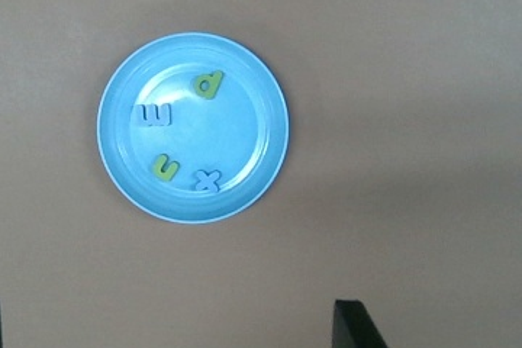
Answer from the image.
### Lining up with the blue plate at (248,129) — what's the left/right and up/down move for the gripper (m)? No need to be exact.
0.06 meters to the right, 0.01 meters up

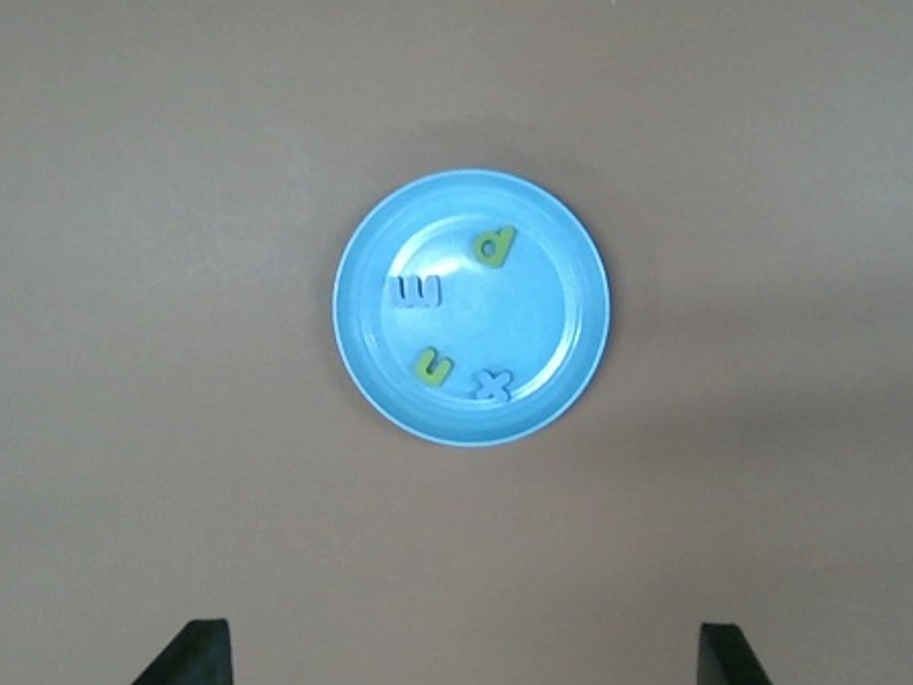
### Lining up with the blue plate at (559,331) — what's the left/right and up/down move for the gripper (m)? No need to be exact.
0.04 meters to the right, 0.05 meters up

